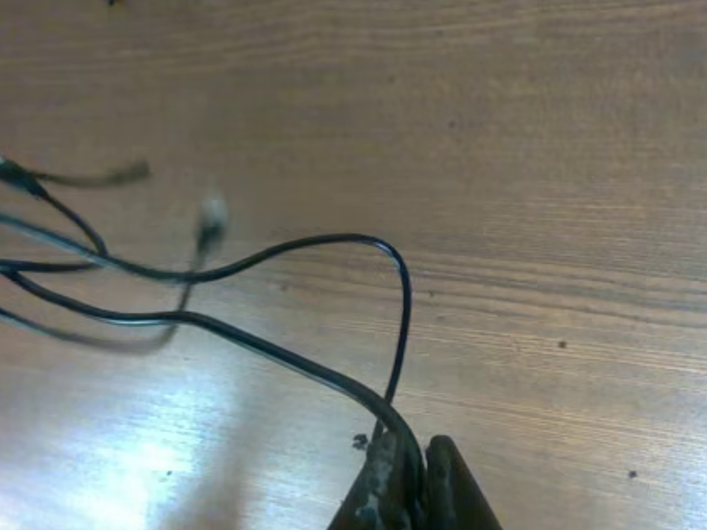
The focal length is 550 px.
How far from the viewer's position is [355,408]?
0.42m

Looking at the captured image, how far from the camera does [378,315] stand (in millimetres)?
394

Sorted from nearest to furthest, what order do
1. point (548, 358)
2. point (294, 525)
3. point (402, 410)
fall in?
1. point (548, 358)
2. point (402, 410)
3. point (294, 525)

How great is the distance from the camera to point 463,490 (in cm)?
7.0

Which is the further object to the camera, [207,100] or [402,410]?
[207,100]

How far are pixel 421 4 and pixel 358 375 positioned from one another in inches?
10.20

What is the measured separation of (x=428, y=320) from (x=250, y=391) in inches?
6.72

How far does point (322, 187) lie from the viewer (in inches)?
15.73

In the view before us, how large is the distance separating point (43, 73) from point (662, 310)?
532 millimetres

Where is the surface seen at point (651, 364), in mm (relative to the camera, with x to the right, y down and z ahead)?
(180, 61, 312)

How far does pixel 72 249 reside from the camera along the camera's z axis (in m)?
0.53

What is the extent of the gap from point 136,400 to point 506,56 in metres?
0.43

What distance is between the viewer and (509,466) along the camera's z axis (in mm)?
366

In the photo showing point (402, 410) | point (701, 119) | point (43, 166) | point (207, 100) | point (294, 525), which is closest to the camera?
point (701, 119)

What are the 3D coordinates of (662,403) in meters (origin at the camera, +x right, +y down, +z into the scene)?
(0.187, 0.085, 0.313)

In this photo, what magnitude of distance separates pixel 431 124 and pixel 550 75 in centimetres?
8.0

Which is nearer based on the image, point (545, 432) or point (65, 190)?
point (545, 432)

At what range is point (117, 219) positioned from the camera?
0.50 meters

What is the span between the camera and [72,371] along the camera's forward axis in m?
0.56

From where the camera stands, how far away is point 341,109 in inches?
15.07

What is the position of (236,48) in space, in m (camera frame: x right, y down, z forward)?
(-0.084, -0.160, 0.415)

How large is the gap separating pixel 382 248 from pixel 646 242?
171 millimetres

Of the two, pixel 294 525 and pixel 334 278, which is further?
pixel 294 525
